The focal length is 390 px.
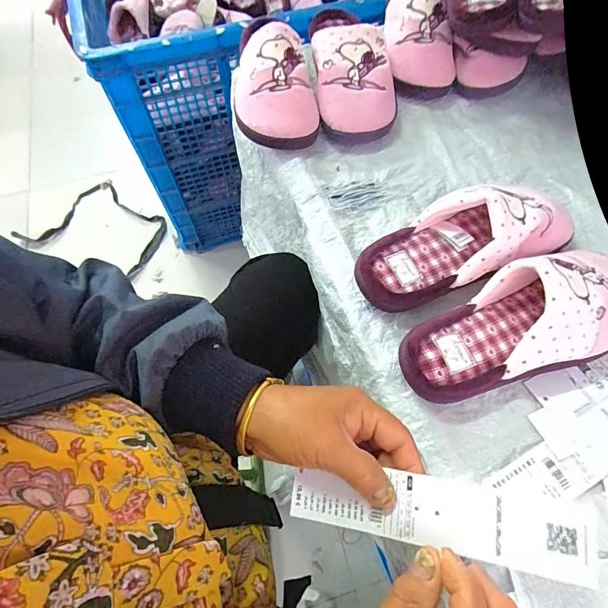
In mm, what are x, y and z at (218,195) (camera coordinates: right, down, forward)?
(-203, -257, 928)

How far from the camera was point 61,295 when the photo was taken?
0.945 feet

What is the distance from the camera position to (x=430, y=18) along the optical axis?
1.656ft

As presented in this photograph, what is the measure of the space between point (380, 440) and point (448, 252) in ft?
0.679

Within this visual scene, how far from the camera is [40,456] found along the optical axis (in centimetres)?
17.5

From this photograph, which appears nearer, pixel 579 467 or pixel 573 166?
pixel 579 467

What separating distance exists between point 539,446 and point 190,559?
0.941 ft

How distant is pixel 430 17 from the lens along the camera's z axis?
50.4 centimetres

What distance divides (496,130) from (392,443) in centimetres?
44.2

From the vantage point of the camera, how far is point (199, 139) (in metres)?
0.784

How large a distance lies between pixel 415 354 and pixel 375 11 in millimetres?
600

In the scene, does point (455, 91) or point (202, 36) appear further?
point (202, 36)

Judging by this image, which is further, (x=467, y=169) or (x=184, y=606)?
(x=467, y=169)

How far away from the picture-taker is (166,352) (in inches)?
11.32

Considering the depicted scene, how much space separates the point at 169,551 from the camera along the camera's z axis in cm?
20.9

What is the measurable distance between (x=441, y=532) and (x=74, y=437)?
0.230m

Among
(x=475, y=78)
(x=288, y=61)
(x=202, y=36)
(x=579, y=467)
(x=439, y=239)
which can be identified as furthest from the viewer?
(x=202, y=36)

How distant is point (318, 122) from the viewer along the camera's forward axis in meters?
0.474

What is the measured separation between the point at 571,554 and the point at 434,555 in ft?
0.270

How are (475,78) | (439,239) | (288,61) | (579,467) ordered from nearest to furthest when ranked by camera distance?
(579,467)
(439,239)
(288,61)
(475,78)

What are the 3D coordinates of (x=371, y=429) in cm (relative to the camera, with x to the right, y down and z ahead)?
(4.9, 9.1, 28.3)

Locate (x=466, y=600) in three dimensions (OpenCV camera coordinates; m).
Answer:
(0.085, 0.155, 0.204)

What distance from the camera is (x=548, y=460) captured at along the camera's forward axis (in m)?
0.324
